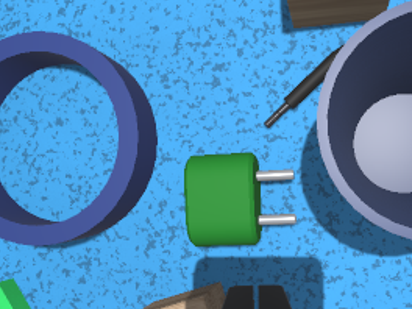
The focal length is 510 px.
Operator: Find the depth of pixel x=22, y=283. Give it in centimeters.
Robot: 25.8 cm or so.
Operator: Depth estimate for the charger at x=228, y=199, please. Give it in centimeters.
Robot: It's about 21.1 cm away.
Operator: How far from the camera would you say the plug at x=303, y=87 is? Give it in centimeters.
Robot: Roughly 22.4 cm from the viewpoint.
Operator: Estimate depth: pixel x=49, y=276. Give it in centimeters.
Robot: 25.5 cm from the camera.
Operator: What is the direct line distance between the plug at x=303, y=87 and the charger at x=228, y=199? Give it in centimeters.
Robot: 5.9 cm or so.
